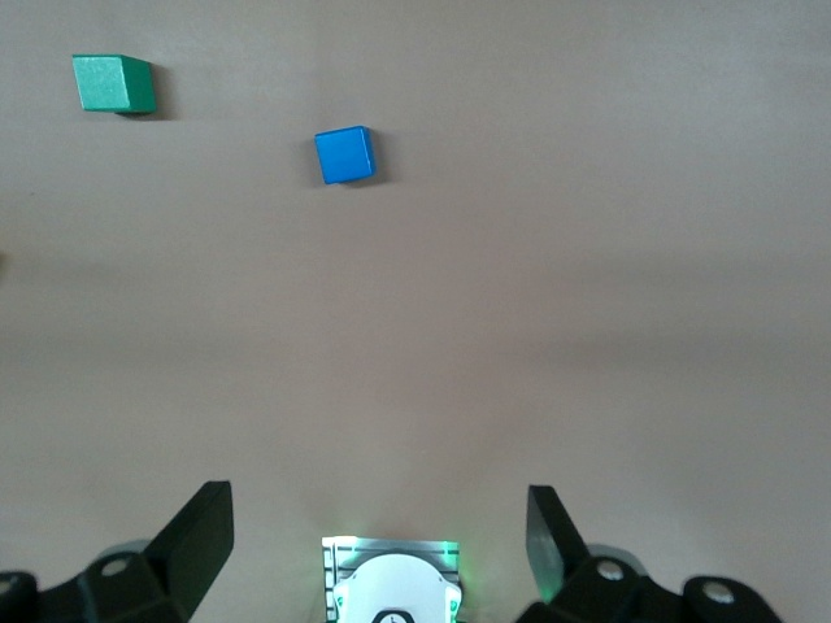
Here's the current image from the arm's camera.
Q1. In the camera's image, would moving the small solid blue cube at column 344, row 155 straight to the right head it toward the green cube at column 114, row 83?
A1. no

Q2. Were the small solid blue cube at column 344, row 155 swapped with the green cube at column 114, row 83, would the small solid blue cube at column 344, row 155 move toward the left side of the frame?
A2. yes

